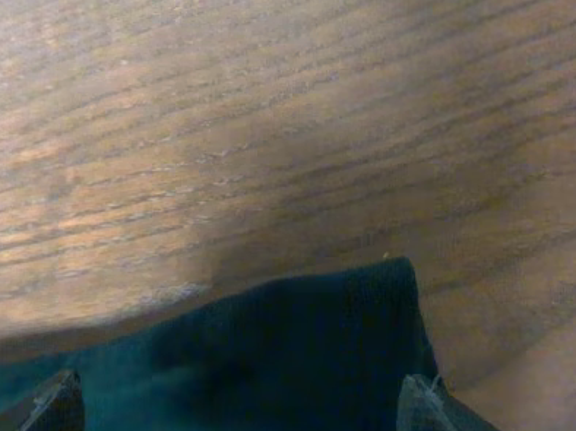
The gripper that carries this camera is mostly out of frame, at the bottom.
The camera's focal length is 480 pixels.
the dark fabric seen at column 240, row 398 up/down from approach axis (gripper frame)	0.03 m down
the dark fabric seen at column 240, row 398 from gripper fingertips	0.04 m
